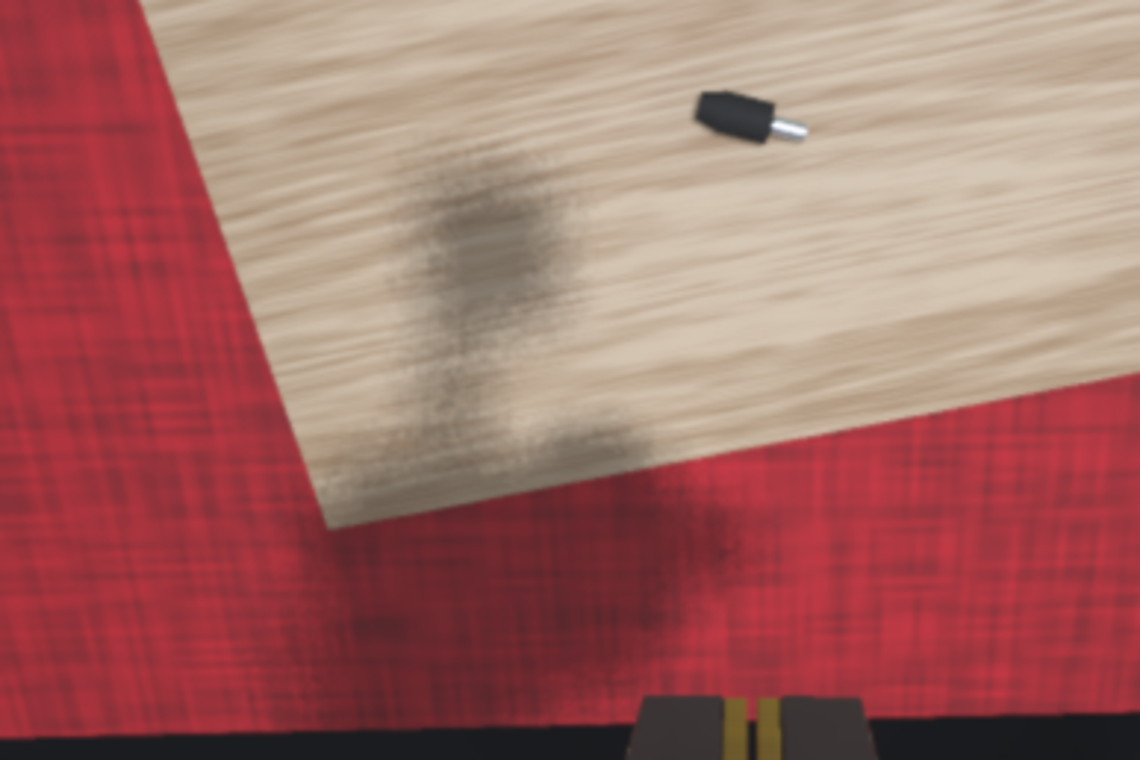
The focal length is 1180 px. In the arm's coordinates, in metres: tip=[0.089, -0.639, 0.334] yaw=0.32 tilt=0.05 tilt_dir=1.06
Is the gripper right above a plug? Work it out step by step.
Plug: at (746, 119)
Spot straight below the gripper: (726, 260)
Gap right in the image ≈ 0.006 m
Gap up in the image ≈ 0.042 m
Image right, in the arm's axes = (cos(yaw), sin(yaw)) = (cos(0.32), sin(0.32)) = (0.949, 0.315)
Image up, in the arm's axes = (-sin(yaw), cos(yaw)) = (-0.315, 0.949)
Move = gap right * image right + gap up * image up = 0.006 * (0.949, 0.315) + 0.042 * (-0.315, 0.949) = (-0.008, 0.042) m
Goal = tip + move = (0.089, -0.639) + (-0.008, 0.042) = (0.081, -0.597) m
Distance to move = sqrt((-0.008)^2 + 0.042^2) = 0.043 m
Lined up (within 0.02 m)? 0.043 >= 0.02, so no
